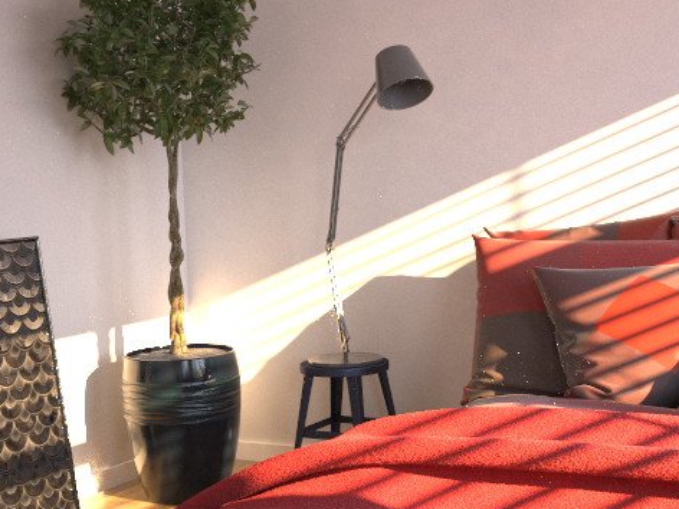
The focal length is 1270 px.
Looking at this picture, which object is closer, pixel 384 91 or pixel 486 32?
pixel 384 91

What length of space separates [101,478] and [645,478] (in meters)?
2.93

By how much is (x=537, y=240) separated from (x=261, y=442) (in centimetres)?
174

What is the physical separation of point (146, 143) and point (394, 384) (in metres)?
1.40

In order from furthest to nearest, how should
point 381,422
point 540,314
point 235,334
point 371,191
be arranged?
point 235,334
point 371,191
point 540,314
point 381,422

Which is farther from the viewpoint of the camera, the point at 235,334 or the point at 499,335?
the point at 235,334

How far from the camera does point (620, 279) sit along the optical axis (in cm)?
380

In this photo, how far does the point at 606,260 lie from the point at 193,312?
2.07 m

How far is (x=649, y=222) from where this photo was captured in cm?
423

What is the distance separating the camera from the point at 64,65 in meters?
4.77

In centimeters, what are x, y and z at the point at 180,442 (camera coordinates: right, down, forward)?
(-57, 67, 461)

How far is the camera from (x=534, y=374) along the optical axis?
3.85 meters

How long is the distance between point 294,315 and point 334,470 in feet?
7.75

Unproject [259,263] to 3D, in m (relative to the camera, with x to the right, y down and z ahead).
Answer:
(-0.33, 0.04, 5.26)

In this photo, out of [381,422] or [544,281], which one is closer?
[381,422]

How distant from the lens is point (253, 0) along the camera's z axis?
468cm

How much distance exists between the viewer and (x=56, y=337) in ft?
15.6

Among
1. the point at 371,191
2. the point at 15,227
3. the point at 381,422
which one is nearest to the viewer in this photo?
the point at 381,422

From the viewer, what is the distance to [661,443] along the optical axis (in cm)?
274

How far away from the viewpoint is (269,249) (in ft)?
17.1

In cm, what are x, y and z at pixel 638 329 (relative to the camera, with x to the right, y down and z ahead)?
(86, 22, 364)

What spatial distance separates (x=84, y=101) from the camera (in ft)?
15.7

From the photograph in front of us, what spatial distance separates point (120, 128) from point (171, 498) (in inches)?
53.5
